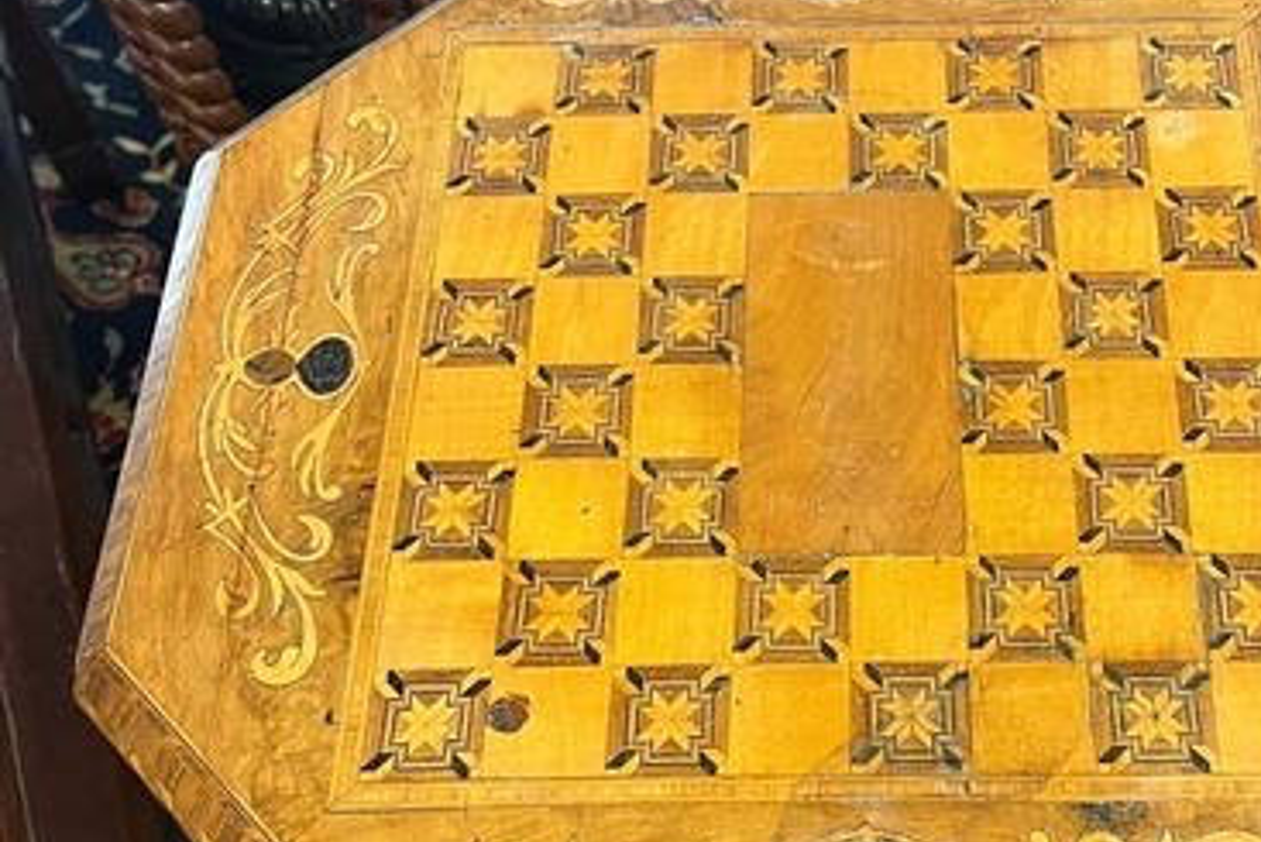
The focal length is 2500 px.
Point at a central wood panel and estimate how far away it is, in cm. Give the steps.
Position in the image: (850, 376)
Endpoints: (850, 197), (853, 555)
Apparent size = √((853 − 850)² + (555 − 197)²) = 358 px
Real size ≈ 12.6 cm
Distance = focal length × real size ÷ apparent size = 2500 × 12.6 ÷ 358 = 88.0 cm
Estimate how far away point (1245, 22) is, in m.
0.96
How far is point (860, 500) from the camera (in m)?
0.85
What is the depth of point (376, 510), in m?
0.85
